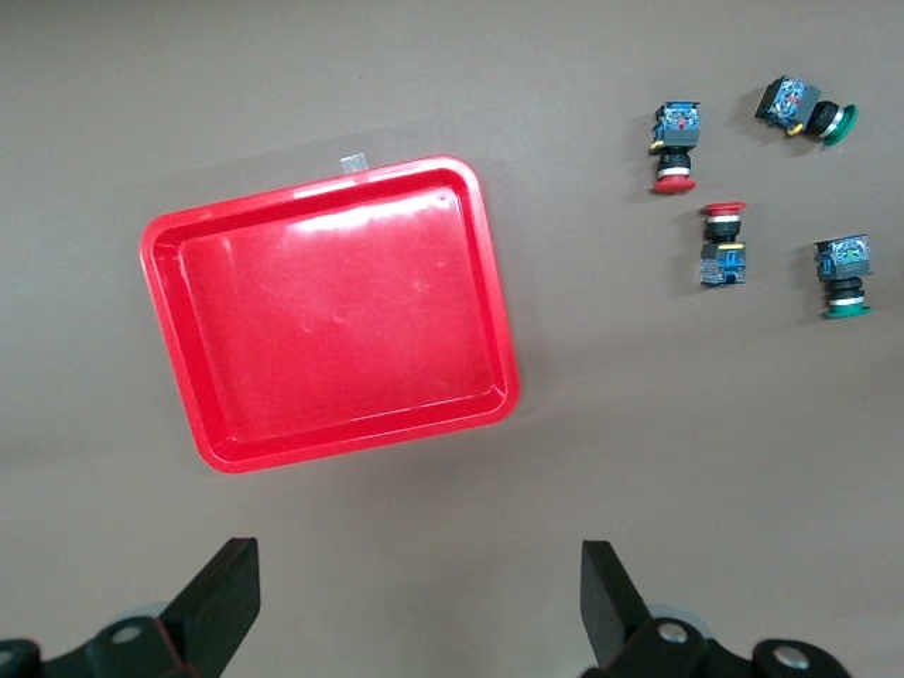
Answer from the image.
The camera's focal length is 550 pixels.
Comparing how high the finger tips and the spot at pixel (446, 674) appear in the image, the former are higher.
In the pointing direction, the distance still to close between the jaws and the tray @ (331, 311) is 15.6 in.
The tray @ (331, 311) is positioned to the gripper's left.
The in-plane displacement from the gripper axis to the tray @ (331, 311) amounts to 4.6 in left and 2.4 in up.
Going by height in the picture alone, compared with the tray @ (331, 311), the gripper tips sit lower.
